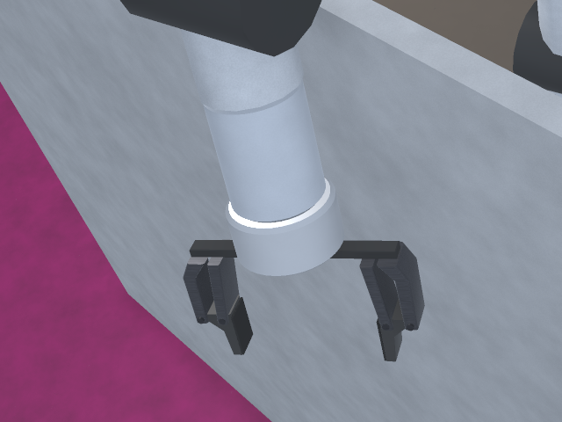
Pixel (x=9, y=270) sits 1.91 m from the camera.
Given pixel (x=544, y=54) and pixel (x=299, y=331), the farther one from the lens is pixel (x=299, y=331).
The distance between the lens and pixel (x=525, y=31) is 0.93 m.
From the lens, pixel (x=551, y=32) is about 0.90 m away.
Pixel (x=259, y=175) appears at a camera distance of 0.60 m.
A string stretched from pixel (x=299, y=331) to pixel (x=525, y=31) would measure 0.39 m.
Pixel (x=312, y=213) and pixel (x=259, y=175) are 0.04 m apart.
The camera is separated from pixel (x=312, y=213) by 0.62 m.
